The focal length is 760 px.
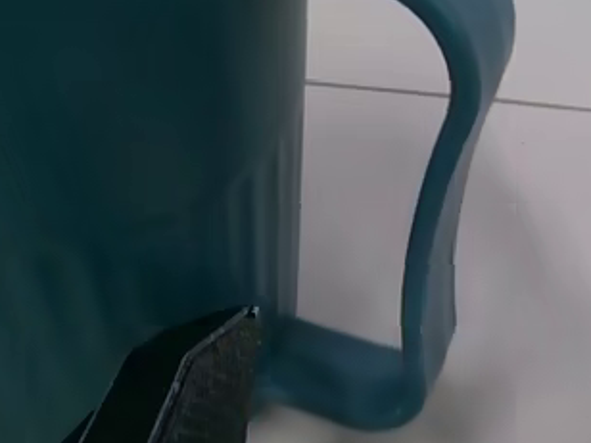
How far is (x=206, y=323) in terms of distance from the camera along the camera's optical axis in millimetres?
87

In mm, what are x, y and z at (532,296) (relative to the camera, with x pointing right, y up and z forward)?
(51, -16, 159)

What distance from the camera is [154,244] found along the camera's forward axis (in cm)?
9.5

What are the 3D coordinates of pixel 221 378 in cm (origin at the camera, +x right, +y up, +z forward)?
(-0.8, -1.7, 8.2)

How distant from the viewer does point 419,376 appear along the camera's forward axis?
122 millimetres

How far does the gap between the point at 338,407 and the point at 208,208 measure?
0.173 ft

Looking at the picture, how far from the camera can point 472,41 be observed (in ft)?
0.284

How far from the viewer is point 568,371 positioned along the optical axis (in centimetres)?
14.4

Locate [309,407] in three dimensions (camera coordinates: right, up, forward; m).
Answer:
(0.003, -0.034, 0.135)

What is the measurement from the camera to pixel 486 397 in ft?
0.458

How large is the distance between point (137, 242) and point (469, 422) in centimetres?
7.5

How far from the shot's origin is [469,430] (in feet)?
0.441

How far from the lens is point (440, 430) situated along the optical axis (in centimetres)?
13.5

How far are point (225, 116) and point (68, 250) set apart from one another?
0.024 m

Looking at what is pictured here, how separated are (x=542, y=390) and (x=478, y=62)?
7.8 cm

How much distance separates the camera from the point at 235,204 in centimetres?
10.1
